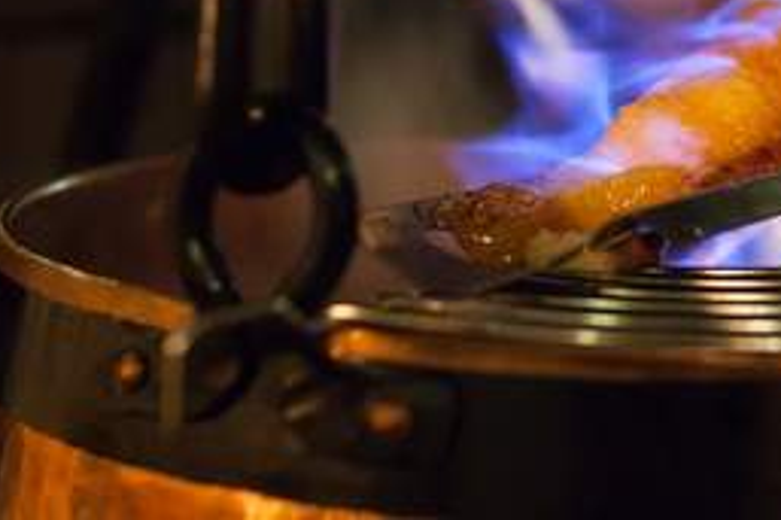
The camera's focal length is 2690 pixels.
### What depth would a depth sensor at the camera report for the burning sugar loaf @ 688,129? No need to be exact.
665 millimetres

### What's the distance to the metal wire loop @ 320,226 from the camera position? No need to be exact.
545 millimetres

### Guess how far the copper pot rim @ 499,348 is from the lens. No need to be exact.
552 millimetres

### depth from camera for pixel 442,375
No need to be exact.
554 millimetres

### Estimate the distance between the camera and pixel 618,369. No need to be exact.
552 millimetres

### Where along the depth axis is pixel 460,220, counting from the camera? No need to be exact.
661 millimetres

